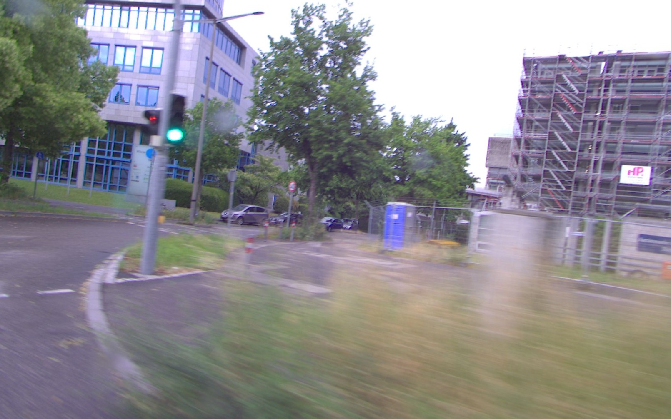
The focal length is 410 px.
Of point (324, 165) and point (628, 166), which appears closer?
point (324, 165)

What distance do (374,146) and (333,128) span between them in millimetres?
2733

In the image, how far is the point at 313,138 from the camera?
20231 millimetres

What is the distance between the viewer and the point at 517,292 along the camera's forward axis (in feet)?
8.71

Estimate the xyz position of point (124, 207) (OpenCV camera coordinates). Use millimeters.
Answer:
(-15344, -122, 30440)

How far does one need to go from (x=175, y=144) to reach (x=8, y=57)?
7.78m

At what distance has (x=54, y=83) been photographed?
17.9 metres

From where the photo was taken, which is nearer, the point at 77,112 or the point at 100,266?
the point at 100,266

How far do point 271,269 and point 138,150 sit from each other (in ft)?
97.4

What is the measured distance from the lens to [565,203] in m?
49.3

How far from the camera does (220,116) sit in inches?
1137

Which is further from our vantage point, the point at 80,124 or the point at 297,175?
the point at 297,175

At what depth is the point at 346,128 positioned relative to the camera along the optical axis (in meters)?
22.0

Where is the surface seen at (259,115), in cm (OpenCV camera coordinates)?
(-440, -521, 2400)

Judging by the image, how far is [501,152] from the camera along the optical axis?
208 feet

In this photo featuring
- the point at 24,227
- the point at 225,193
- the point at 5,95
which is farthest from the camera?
the point at 225,193

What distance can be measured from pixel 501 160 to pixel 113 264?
6384 centimetres

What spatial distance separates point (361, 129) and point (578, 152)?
3790 centimetres

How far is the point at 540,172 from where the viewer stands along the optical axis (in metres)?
50.0

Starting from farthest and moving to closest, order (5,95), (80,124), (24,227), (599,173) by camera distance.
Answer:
(599,173) > (80,124) > (24,227) > (5,95)

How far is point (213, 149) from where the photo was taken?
89.1 ft

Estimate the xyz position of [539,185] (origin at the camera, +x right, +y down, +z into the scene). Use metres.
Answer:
(25.35, -2.92, 50.36)

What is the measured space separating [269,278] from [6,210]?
41.1 ft
